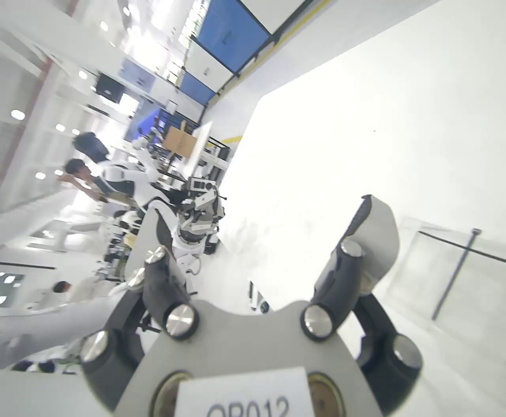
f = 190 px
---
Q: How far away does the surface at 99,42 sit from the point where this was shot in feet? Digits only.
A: 11.8
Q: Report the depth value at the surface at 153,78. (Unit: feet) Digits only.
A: 13.4
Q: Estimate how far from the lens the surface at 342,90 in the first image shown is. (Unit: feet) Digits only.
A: 1.3
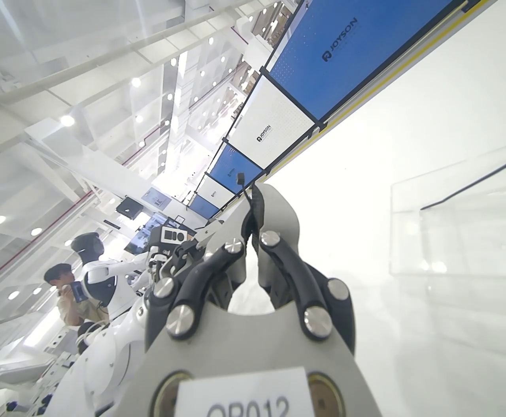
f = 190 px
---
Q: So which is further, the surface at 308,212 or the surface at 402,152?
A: surface at 308,212
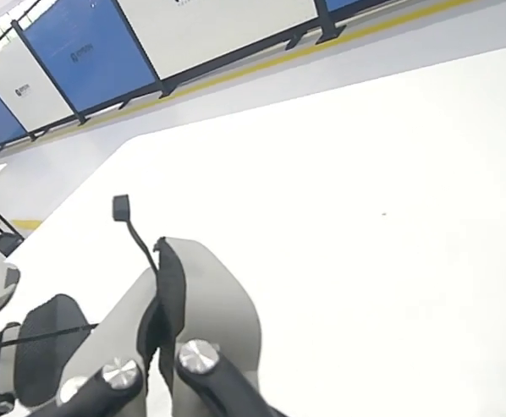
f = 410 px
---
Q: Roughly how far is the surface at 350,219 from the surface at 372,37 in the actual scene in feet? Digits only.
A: 6.6
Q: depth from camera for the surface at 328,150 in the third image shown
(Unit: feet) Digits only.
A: 1.4
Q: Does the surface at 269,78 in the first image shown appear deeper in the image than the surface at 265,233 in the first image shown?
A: Yes
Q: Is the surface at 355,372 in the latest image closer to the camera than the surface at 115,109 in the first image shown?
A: Yes
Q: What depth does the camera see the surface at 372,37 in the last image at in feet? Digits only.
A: 6.9
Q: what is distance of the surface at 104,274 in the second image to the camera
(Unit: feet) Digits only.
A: 4.4
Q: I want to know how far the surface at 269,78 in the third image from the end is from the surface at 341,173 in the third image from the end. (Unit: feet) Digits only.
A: 7.8
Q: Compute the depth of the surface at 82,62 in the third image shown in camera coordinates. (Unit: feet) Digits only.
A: 10.2
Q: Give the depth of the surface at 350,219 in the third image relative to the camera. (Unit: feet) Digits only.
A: 1.1
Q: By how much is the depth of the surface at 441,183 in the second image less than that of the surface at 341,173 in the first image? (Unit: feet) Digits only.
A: 0.5
